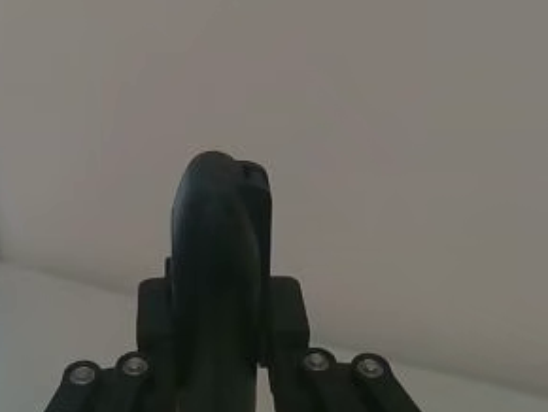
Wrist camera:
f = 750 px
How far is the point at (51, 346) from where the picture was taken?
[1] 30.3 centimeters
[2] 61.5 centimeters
[2] 61.5 centimeters
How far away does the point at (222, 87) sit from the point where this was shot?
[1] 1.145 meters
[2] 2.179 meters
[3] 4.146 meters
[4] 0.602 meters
[4] 0.602 meters
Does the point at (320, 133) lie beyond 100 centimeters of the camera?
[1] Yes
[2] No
[2] No
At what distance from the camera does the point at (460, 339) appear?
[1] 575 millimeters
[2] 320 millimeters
[1] 575 millimeters
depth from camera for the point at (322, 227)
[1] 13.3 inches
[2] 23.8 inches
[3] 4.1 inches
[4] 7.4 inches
[2] 23.8 inches
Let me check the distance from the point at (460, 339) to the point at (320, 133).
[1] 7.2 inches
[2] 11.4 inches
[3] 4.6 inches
[1] 7.2 inches
